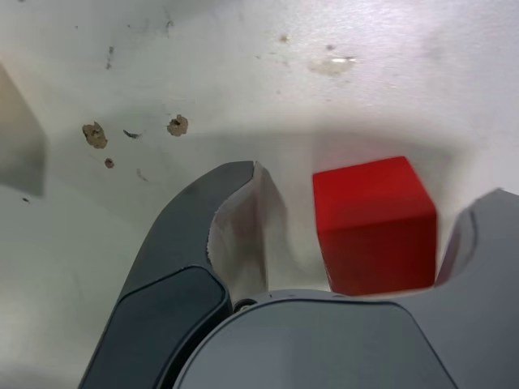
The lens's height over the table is 12.2 centimeters.
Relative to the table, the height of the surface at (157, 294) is 8.0 centimeters.
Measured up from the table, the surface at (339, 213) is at 3.0 centimeters.
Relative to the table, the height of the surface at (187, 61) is 0.0 centimeters.
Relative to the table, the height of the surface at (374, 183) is 1.6 centimeters.
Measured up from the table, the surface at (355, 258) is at 3.8 centimeters.
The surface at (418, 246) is 3.7 centimeters above the table.
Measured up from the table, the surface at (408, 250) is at 3.8 centimeters.
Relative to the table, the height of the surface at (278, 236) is 0.0 centimeters.
